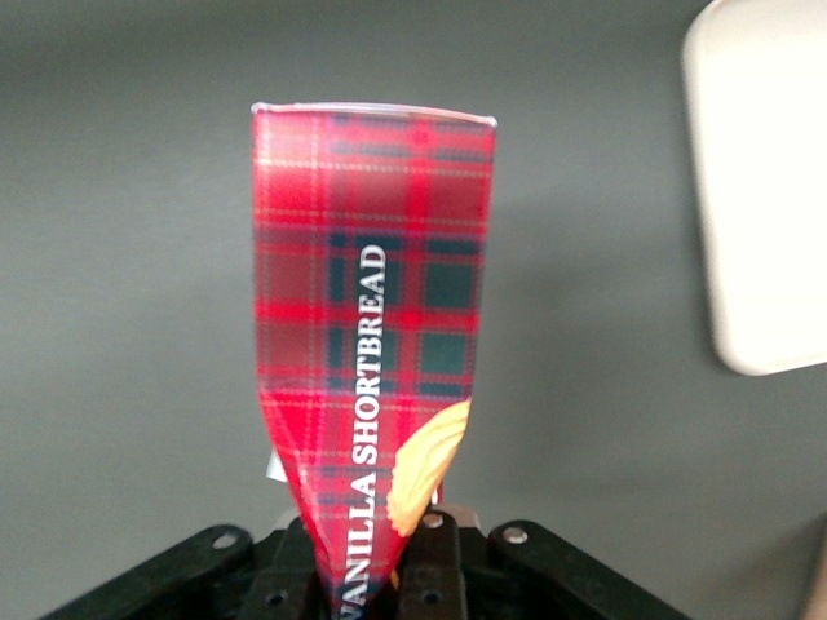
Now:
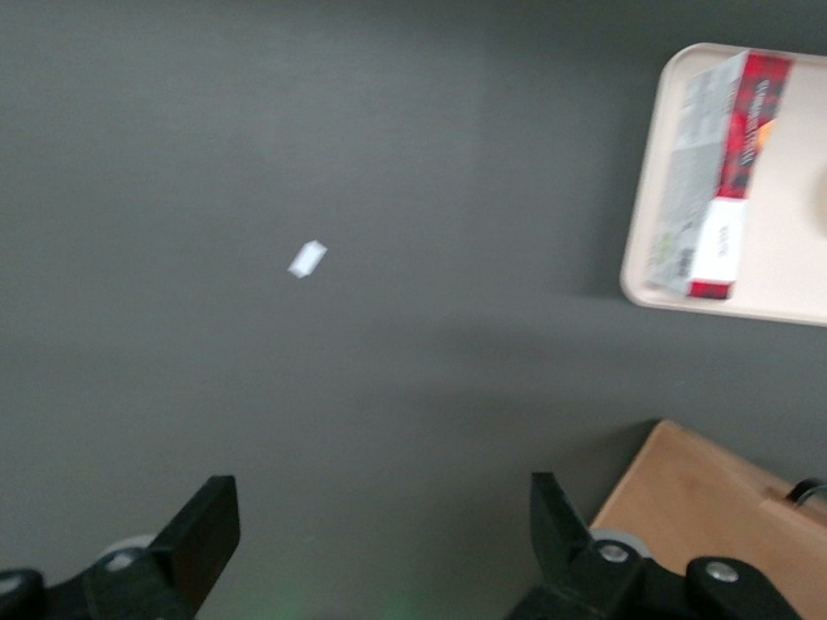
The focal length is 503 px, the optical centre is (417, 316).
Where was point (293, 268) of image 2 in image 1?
[267, 474]
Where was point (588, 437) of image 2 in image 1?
[735, 562]
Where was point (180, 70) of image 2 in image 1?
[33, 280]
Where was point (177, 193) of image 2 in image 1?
[88, 430]
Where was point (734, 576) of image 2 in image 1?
on the gripper
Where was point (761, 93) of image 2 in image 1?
out of view
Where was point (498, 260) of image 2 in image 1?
[532, 378]
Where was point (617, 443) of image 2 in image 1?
[779, 559]
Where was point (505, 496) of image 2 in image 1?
out of view
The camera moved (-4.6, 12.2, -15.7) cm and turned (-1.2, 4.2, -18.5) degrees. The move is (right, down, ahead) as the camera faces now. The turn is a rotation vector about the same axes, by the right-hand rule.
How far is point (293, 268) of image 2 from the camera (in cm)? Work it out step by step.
Match in image 1: (267, 474)
Lens distortion: small
Without the rotation = (267, 474) rotated by (1.2, -4.2, 18.5) degrees = (185, 404)
Shift in y = 404 − 268 = 136 px
Pixels from centre = 404 − 316 = 88 px
Depth = (focal length × move down − pixels from centre × move ahead) ÷ shift = (503 × 12.2 − 88 × (-15.7)) ÷ 136 = (6136.6 − (-1381.6)) ÷ 136 = 7518.2 ÷ 136 = 55.3 cm
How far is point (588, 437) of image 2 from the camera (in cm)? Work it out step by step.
Match in image 1: (735, 562)
Lens distortion: small
Without the rotation = (735, 562) rotated by (1.2, -4.2, 18.5) degrees = (596, 619)
Shift in y = 619 − 437 = 182 px
Pixels from centre = 619 − 316 = 303 px
Depth = (focal length × move down − pixels from centre × move ahead) ÷ shift = (503 × 12.2 − 303 × (-15.7)) ÷ 182 = (6136.6 − (-4757.1)) ÷ 182 = 10893.7 ÷ 182 = 59.9 cm
